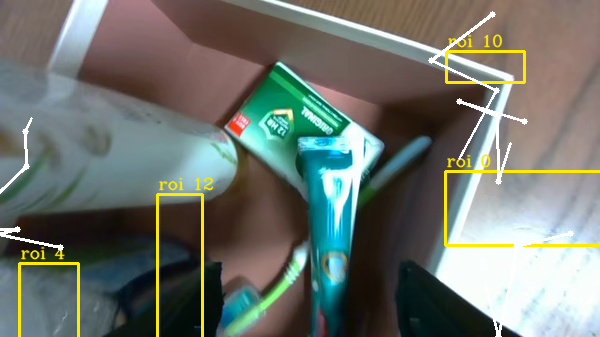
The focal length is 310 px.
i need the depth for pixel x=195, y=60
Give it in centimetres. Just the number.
23.2
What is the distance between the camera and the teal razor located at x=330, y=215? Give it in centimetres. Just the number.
14.8
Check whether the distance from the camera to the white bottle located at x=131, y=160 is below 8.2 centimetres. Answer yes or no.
no
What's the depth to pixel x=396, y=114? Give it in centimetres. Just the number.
20.8
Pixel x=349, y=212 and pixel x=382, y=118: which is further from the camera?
pixel x=382, y=118
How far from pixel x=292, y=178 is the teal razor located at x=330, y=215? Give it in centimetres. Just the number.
5.2
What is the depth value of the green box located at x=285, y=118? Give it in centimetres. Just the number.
19.6
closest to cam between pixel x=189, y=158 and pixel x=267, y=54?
pixel x=189, y=158
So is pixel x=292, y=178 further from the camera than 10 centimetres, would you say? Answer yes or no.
yes
